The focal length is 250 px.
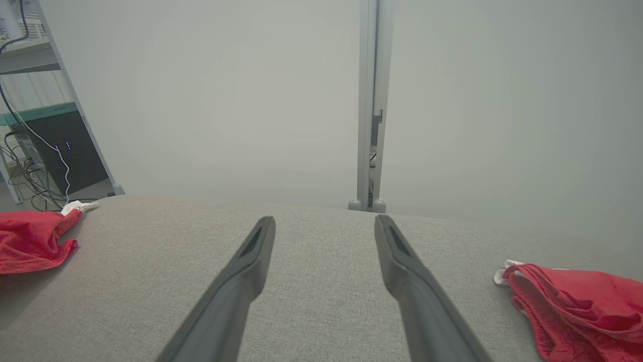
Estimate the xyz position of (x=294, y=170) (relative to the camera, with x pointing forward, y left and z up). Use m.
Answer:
(0.772, 0.083, 0.094)

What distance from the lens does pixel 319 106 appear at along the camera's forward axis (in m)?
0.663

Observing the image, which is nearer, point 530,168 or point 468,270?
point 468,270

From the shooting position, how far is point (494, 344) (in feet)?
0.745

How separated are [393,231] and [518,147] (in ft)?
2.253

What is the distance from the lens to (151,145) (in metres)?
0.858

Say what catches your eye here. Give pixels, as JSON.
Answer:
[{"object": "garment", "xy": [29, 242]}]

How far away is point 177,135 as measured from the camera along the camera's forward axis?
32.02 inches

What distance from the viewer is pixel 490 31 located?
0.504 metres

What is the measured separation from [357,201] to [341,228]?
370 millimetres

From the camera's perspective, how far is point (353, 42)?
1.884 ft

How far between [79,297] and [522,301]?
506 millimetres

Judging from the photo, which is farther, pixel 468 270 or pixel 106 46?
pixel 106 46

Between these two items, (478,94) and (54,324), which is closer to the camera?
(54,324)

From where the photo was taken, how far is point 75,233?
43.4 cm

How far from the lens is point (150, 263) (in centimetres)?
34.4

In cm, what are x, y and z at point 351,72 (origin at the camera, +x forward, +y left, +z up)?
(60.5, -7.6, 31.5)

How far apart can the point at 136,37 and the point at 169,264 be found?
0.725 meters
